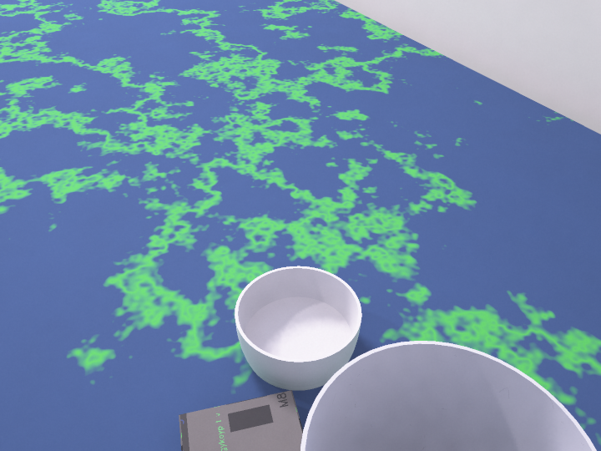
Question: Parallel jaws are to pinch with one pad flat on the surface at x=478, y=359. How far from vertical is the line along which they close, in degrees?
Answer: 89

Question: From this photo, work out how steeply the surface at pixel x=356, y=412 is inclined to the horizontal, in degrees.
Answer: 89

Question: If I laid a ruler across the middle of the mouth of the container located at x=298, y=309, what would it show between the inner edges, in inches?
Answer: 2.8

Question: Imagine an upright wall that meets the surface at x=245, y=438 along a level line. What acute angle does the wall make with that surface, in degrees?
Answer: 90

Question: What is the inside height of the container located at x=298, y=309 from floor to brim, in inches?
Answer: 1.0

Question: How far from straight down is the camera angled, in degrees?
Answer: 52

